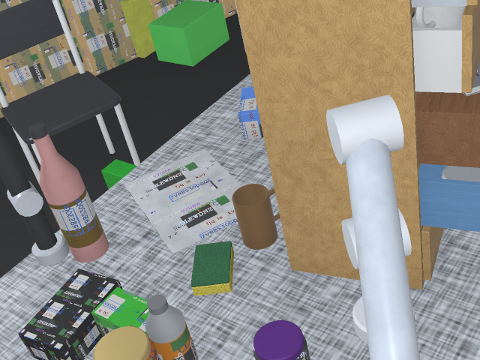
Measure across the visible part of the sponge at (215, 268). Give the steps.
True size: about 7.5 cm
Endpoints: (193, 267), (233, 269)
Apparent size = sqrt((233 - 193)^2 + (269 - 267)^2) = 40 px
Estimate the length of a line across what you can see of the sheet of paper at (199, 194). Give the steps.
True size: about 20.7 cm
Endpoints: (148, 219), (233, 178)
Apparent size = sqrt((233 - 148)^2 + (219 - 178)^2) = 94 px
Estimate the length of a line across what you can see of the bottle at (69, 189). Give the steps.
True size: about 7.4 cm
Endpoints: (46, 200), (83, 183)
Apparent size = sqrt((83 - 46)^2 + (200 - 183)^2) = 41 px
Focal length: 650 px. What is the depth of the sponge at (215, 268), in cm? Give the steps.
Distance = focal length * true size / apparent size = 650 * 7.5 / 40 = 121.9 cm
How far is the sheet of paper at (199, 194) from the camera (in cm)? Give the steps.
Distance = focal length * true size / apparent size = 650 * 20.7 / 94 = 143.1 cm
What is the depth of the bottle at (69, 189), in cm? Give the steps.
Distance = focal length * true size / apparent size = 650 * 7.4 / 41 = 117.3 cm
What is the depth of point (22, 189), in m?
1.231
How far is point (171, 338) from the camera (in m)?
0.989
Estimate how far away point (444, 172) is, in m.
1.058
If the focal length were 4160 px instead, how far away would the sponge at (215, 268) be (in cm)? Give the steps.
Distance = focal length * true size / apparent size = 4160 * 7.5 / 40 = 780.0 cm
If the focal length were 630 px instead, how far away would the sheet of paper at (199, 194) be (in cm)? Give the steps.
Distance = focal length * true size / apparent size = 630 * 20.7 / 94 = 138.7 cm
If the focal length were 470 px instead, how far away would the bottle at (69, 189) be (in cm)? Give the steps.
Distance = focal length * true size / apparent size = 470 * 7.4 / 41 = 84.8 cm
